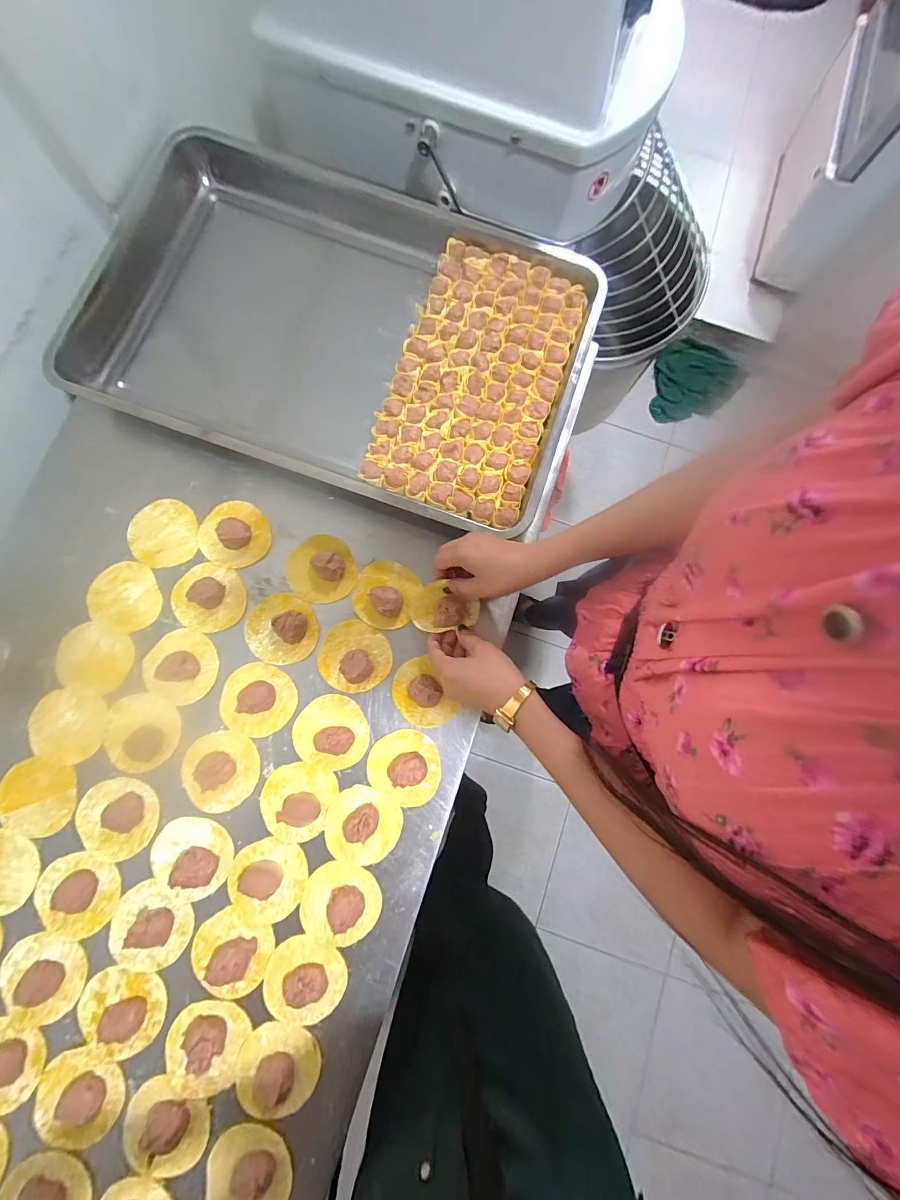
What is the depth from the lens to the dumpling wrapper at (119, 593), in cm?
47.2
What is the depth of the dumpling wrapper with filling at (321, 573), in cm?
47.8
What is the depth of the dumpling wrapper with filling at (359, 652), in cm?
46.7
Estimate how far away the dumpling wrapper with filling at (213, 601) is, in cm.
47.0
